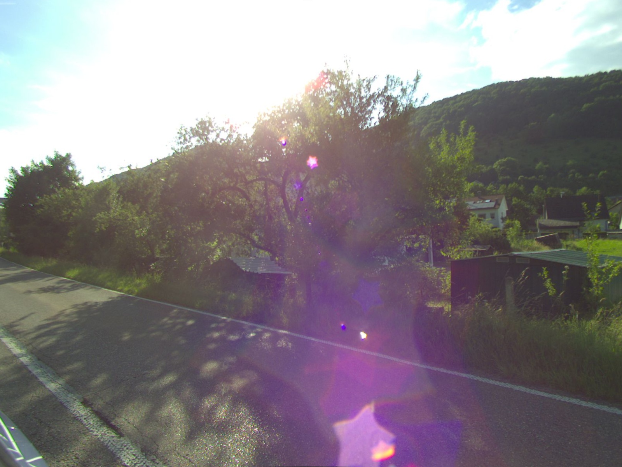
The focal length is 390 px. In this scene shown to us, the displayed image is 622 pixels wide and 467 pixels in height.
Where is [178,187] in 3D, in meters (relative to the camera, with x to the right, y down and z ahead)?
(-4.25, -1.42, 12.45)

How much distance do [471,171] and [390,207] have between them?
2761 mm

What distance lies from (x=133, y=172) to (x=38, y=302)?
824 inches

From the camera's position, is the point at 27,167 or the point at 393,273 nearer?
the point at 393,273

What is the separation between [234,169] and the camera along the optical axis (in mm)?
15938

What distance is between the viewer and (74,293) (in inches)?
417

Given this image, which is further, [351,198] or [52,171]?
[52,171]

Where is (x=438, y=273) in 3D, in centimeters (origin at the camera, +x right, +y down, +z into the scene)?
(292, 88, 888)

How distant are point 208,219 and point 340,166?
5.72 metres

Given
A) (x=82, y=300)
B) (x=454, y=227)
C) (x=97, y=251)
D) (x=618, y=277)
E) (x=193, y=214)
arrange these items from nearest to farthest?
(x=618, y=277) → (x=454, y=227) → (x=82, y=300) → (x=193, y=214) → (x=97, y=251)

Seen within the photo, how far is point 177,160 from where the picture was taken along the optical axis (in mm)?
14719

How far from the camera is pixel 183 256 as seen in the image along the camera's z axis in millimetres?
13600

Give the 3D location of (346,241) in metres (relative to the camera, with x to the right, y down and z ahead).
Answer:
(0.74, 0.15, 8.07)

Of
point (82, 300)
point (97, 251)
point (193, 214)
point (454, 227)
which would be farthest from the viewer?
point (97, 251)

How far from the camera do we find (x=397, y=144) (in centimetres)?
781

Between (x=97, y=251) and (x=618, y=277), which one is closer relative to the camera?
(x=618, y=277)

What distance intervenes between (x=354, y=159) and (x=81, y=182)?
35.8 meters

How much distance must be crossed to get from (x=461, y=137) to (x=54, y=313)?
29.3 feet

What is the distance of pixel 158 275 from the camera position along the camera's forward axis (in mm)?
16152

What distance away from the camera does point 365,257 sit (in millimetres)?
7728

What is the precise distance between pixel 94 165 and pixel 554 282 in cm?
2879

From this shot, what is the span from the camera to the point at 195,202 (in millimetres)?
12468

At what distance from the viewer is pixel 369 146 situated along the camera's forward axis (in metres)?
8.14
